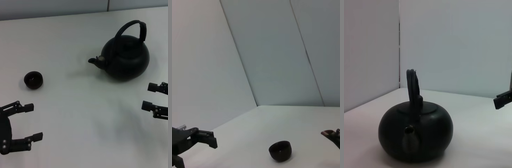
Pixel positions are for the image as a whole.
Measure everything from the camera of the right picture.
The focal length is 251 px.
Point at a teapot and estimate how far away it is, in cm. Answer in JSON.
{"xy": [415, 133], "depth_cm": 36.9}
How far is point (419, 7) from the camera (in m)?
0.86
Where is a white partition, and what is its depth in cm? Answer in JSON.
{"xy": [461, 37], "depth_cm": 84.9}
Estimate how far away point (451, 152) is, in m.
0.48
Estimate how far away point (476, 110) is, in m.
0.73
